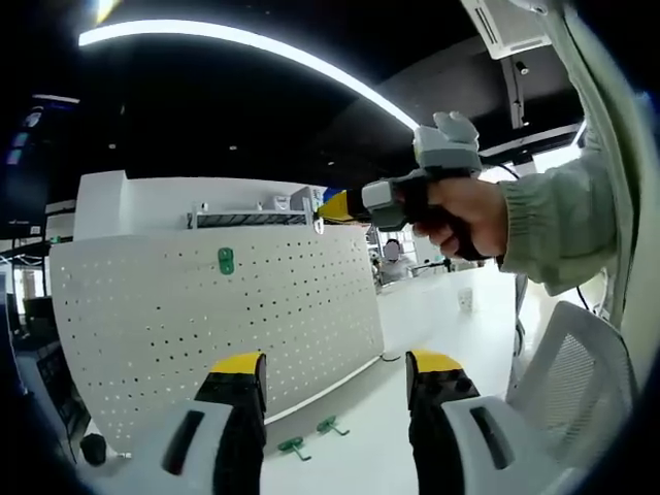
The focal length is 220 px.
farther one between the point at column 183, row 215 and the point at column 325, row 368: point at column 183, row 215
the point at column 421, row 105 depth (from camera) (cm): 240.5
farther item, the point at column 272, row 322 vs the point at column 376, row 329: point at column 376, row 329
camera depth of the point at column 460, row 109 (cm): 244.3
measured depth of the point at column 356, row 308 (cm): 51.9
